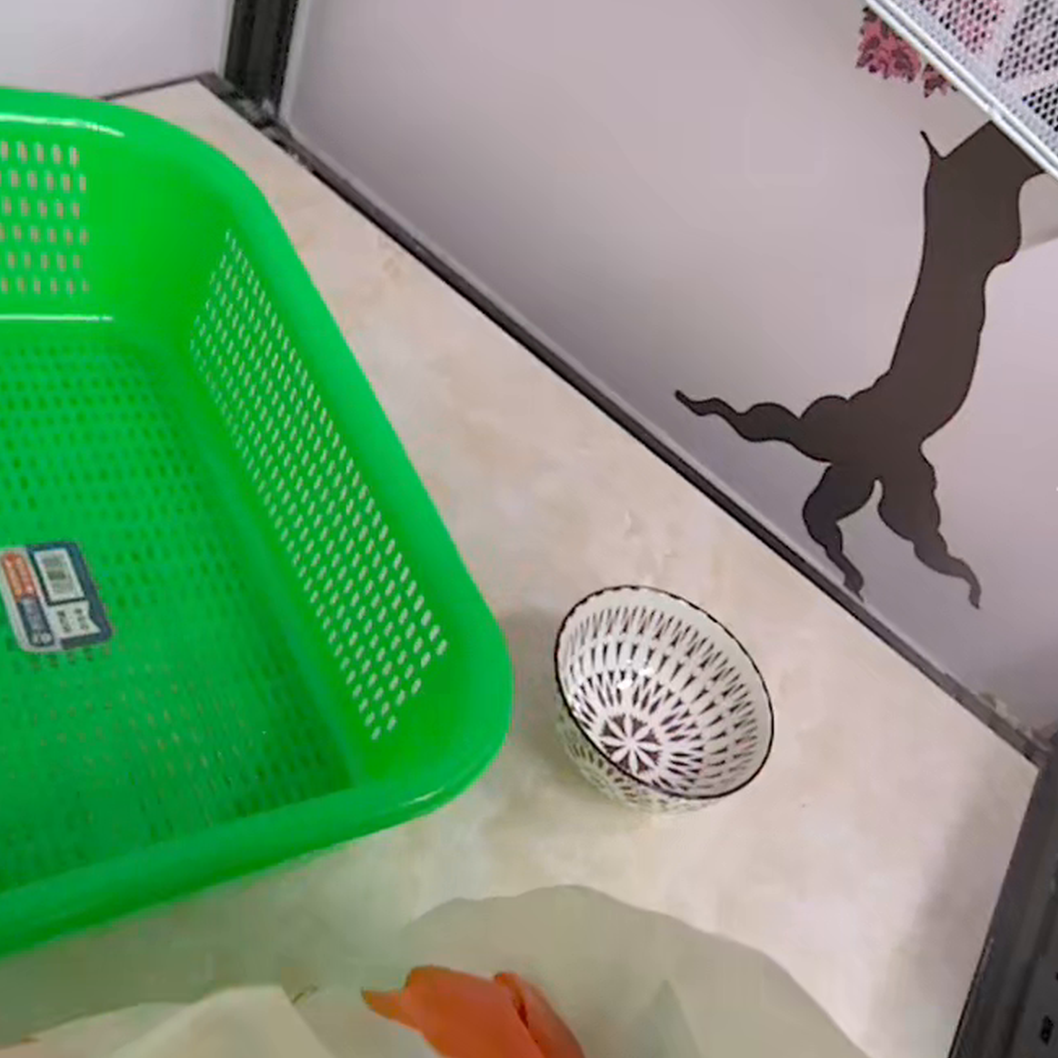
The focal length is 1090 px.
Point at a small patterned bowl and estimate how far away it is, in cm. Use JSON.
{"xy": [663, 688], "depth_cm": 56.5}
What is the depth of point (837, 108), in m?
0.639
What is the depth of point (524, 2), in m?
0.693
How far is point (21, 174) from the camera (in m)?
0.505
